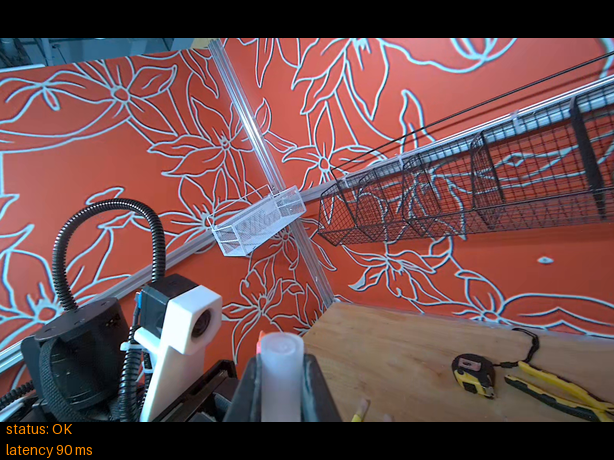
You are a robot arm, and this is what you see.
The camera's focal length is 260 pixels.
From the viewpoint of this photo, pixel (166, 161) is twenty-seven inches away.
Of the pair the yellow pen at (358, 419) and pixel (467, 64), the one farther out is the yellow pen at (358, 419).
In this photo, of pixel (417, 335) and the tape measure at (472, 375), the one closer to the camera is the tape measure at (472, 375).
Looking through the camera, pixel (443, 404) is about twenty inches away.
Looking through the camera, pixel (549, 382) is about nineteen inches away.
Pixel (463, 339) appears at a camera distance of twenty-five inches.
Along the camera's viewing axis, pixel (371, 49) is twenty-one inches out.
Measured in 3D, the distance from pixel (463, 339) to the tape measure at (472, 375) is five inches.
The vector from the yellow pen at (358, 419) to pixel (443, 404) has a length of six inches.
